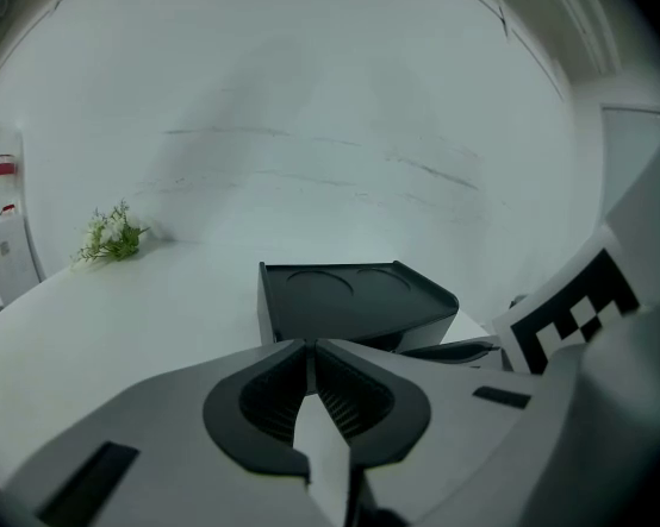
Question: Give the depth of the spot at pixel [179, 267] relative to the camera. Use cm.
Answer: Approx. 29.7 centimeters.

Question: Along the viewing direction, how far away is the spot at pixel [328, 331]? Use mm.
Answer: Approx. 147 millimeters.

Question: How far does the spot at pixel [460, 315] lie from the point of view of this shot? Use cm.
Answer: Approx. 31.8 centimeters.

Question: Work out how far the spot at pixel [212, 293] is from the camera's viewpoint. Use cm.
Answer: Approx. 26.2 centimeters.

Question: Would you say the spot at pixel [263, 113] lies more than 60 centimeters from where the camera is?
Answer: No.

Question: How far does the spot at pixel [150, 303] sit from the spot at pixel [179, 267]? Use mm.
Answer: Approx. 122 millimeters.

